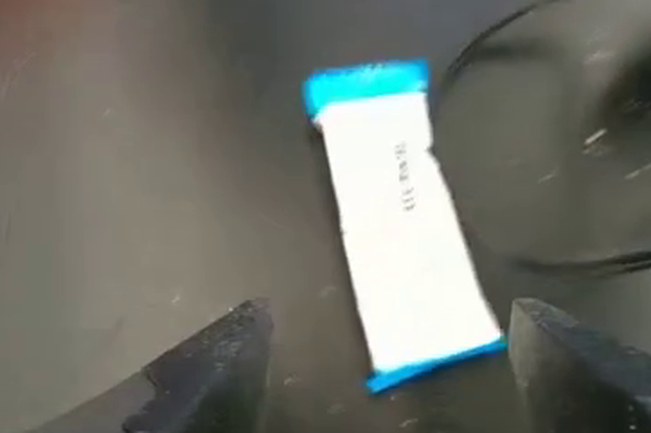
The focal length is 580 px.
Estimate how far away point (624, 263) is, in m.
0.16
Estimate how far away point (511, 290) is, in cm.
15.5
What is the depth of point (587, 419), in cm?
7.6
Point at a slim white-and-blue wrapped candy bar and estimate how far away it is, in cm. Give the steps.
Location: (398, 221)
Edges: (369, 64), (436, 367)
Size in the image = sqrt((436 - 369)^2 + (367 - 64)^2) = 310 px
True size ≈ 8.3 cm
Depth = focal length * true size / size in the image = 580 * 8.3 / 310 = 15.5 cm
